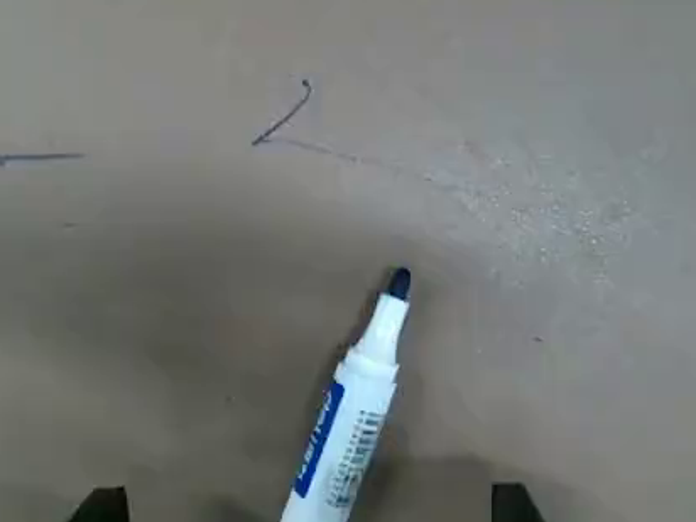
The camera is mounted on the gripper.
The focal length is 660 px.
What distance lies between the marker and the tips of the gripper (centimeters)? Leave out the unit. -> 1.2
